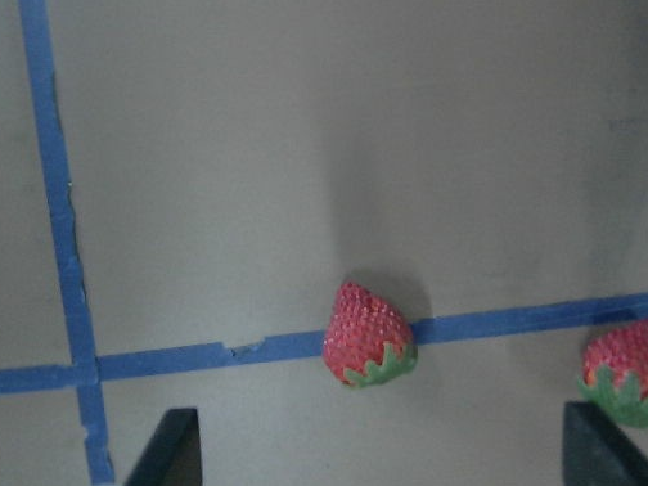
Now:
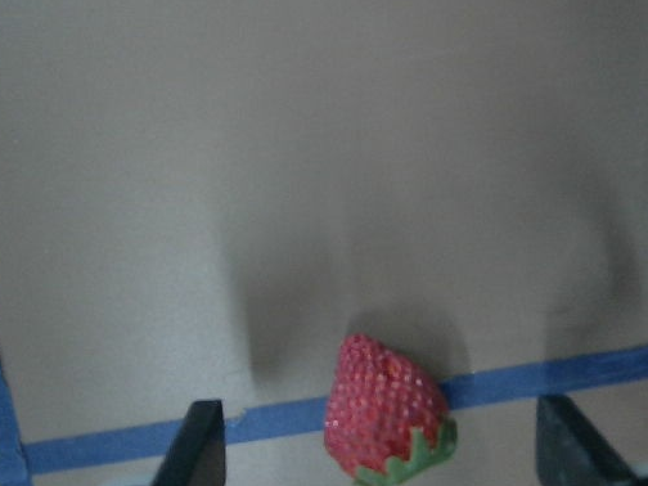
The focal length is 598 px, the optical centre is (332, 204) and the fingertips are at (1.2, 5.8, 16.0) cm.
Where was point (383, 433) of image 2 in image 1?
[365, 345]
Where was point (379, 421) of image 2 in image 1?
[362, 336]
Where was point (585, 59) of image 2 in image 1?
[522, 92]
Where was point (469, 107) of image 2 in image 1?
[438, 122]
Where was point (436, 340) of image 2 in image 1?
[408, 291]
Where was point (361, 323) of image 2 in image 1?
[354, 275]
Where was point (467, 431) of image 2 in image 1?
[427, 360]
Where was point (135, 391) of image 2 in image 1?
[185, 320]
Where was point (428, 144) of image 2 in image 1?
[408, 147]
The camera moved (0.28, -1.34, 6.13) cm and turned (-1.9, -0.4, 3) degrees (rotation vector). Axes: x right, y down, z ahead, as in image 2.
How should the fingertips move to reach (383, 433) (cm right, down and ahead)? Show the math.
In image 1: (365, 345)
Lens distortion: small
Corrected for the turn = (365, 345) rotated by (1.9, 0.4, -3) degrees = (376, 322)
Shift in y = 322 − 433 = -111 px
Pixels from centre = 322 − 204 = 118 px
Depth = (focal length × move down − pixels from centre × move ahead) ÷ shift = (598 × (-1.34) − 118 × 6.13) ÷ (-111) = (-801.32 − 723.34) ÷ (-111) = -1524.66 ÷ (-111) = 13.7 cm
Right of the camera = (x − centre x) × depth ÷ focal length = (383 − 332) × 13.7 ÷ 598 = 1.2 cm
Down from the camera = (y − centre y) × depth ÷ focal length = (433 − 204) × 13.7 ÷ 598 = 5.2 cm
From the fingertips = (right, down, depth) − fingertips = (1.2, 5.2, 13.7) − (1.2, 5.8, 16.0) = (0.0, -0.6, -2.3) cm
If I closed now, would that point be between the fingertips? yes
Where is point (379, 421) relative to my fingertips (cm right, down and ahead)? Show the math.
In image 1: (362, 336)
Lens distortion: small
Corrected for the turn = (362, 336) rotated by (1.9, 0.4, -3) degrees = (372, 314)
Shift in y = 314 − 421 = -107 px
Pixels from centre = 314 − 204 = 110 px
Depth = (focal length × move down − pixels from centre × move ahead) ÷ shift = (598 × (-1.34) − 110 × 6.13) ÷ (-107) = (-801.32 − 674.3) ÷ (-107) = -1475.62 ÷ (-107) = 13.8 cm
Right of the camera = (x − centre x) × depth ÷ focal length = (379 − 332) × 13.8 ÷ 598 = 1.1 cm
Down from the camera = (y − centre y) × depth ÷ focal length = (421 − 204) × 13.8 ÷ 598 = 5.0 cm
From the fingertips = (right, down, depth) − fingertips = (1.1, 5.0, 13.8) − (1.2, 5.8, 16.0) = (-0.1, -0.8, -2.2) cm
If I closed now, would that point be between the fingertips? yes
